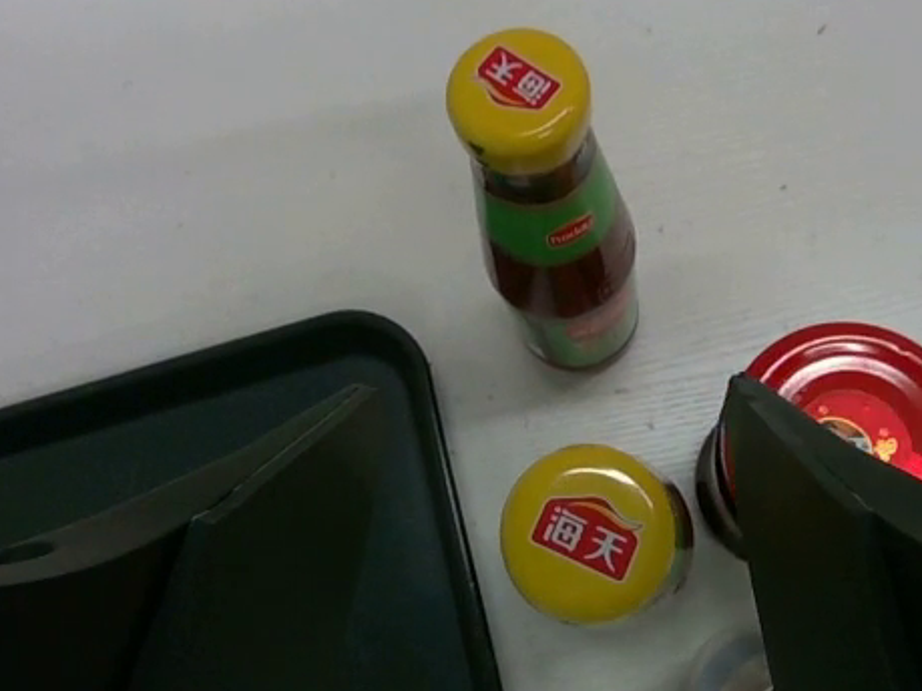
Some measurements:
(1) Q: how far are the fingertips from the black tray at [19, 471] in cm? Return JSON.
Solution: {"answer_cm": 32.7}
(2) Report the distance the yellow cap at [519, 95] lies ahead of the fingertips along the gripper's heading. (Unit: cm) Return JSON.
Solution: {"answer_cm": 6.7}
(3) Need the left-right offset of the yellow cap at [519, 95] wrt the fingertips. (Unit: cm) Return JSON. Use signs: + is right.
Solution: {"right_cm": -0.8}
